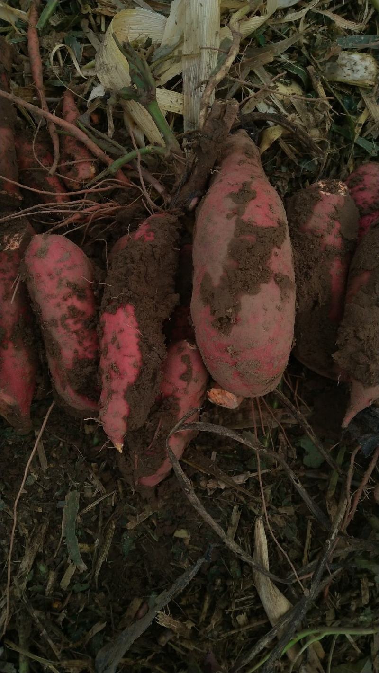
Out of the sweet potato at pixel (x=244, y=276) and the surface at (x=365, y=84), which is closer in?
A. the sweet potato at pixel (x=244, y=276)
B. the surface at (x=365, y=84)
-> A
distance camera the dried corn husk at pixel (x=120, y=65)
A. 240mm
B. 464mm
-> B
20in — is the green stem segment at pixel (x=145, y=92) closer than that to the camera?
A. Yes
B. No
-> A
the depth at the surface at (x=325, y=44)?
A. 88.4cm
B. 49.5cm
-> B
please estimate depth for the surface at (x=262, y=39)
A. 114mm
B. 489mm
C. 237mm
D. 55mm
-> B
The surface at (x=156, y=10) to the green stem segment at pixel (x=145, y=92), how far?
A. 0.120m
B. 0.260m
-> A
